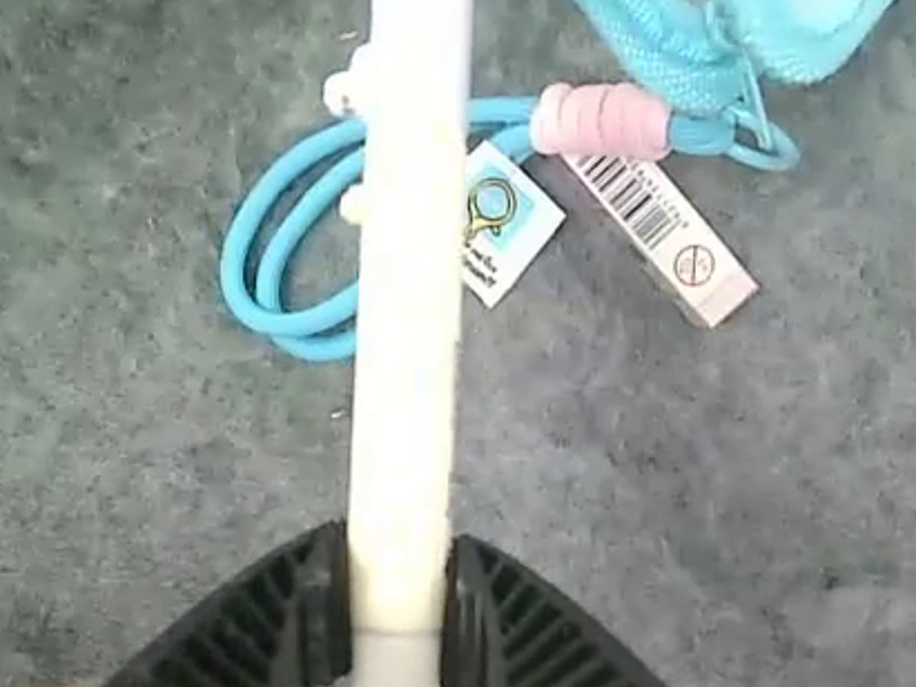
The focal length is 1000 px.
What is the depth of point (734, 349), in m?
0.264
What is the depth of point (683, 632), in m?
0.273
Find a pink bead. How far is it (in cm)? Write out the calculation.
Location: (598, 119)
Endpoints: (531, 121), (669, 121)
Apparent size = 669 - 531 = 138 px
Real size ≈ 3.3 cm
Distance from the camera = focal length × real size / apparent size = 1000 × 3.3 / 138 = 23.9 cm
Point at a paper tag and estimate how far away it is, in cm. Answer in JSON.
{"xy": [515, 215], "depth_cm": 24.6}
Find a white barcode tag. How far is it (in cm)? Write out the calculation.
Location: (667, 230)
Endpoints: (609, 157), (731, 311)
Apparent size = √((731 - 609)² + (311 - 157)²) = 196 px
Real size ≈ 4.8 cm
Distance from the camera = focal length × real size / apparent size = 1000 × 4.8 / 196 = 24.5 cm
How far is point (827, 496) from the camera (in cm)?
27.4
